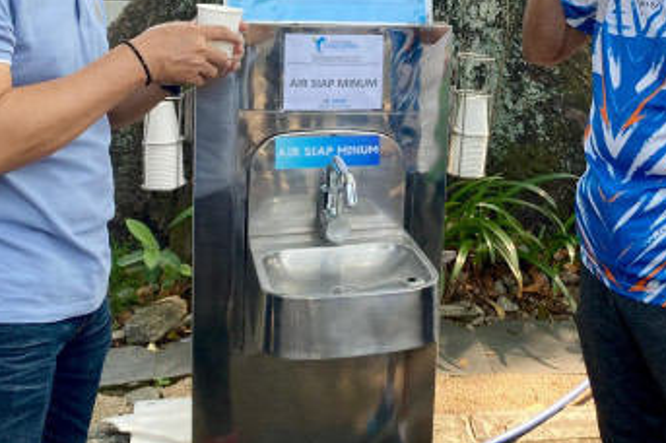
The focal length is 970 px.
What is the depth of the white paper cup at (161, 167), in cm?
225.6
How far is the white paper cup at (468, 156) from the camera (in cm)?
271.3
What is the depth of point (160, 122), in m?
2.23
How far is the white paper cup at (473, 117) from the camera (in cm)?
272.9
